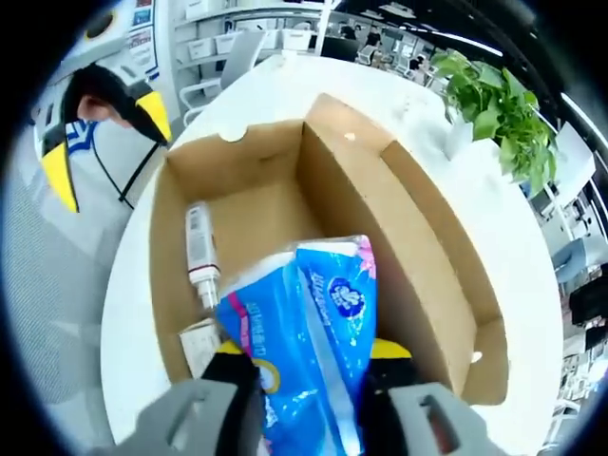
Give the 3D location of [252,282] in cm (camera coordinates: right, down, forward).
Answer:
(-2.8, 1.8, 8.9)

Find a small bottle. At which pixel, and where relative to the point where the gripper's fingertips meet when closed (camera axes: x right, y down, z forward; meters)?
(199,261), offset (-0.113, -0.039, 0.033)

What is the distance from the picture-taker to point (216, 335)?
0.106m

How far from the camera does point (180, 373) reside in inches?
3.13

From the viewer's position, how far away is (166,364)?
72mm

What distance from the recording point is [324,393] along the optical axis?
0.063 metres

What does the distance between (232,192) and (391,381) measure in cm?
24.4

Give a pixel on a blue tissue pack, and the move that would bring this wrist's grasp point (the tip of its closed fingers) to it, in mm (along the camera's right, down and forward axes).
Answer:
(304, 332), offset (-14, -19, -52)

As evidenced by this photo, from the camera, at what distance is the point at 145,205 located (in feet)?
0.698

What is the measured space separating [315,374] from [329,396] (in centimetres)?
1.1

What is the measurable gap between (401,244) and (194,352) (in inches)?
6.28

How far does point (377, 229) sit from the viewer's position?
133 mm

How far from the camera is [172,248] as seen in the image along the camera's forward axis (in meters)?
0.137

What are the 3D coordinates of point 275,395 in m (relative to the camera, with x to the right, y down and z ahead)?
(-0.015, 0.063, 0.064)

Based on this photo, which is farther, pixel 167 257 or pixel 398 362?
pixel 167 257

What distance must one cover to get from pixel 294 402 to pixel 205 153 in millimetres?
213

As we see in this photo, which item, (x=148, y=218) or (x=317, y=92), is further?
(x=317, y=92)

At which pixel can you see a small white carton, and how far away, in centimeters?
(198, 340), 10.1 centimeters

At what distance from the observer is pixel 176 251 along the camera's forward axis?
0.143 metres

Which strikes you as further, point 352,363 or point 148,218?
point 148,218
